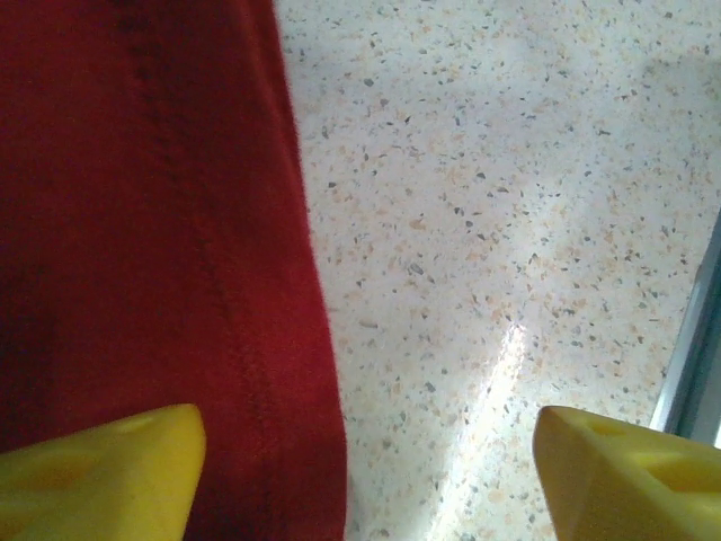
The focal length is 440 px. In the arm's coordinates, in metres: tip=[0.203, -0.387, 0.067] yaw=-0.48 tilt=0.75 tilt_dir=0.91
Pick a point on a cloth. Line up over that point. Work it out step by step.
Cloth: at (159, 278)
Going straight down, the gripper lands at: (342, 416)
Gap right in the picture ≈ -0.057 m
Gap up in the picture ≈ 0.040 m
Picture right, in the arm's axes = (cos(yaw), sin(yaw)) = (cos(-0.48), sin(-0.48)) = (0.887, -0.462)
Picture up, in the arm's axes = (-sin(yaw), cos(yaw)) = (0.462, 0.887)
Move = gap right × picture right + gap up × picture up = -0.057 × (0.887, -0.462) + 0.040 × (0.462, 0.887) = (-0.032, 0.062) m
Goal = tip + move = (0.203, -0.387) + (-0.032, 0.062) = (0.171, -0.325) m
Distance to move = √((-0.032)² + 0.062²) = 0.070 m
Lined up to begin with (within 0.02 m)? 0.070 ≥ 0.02, so no
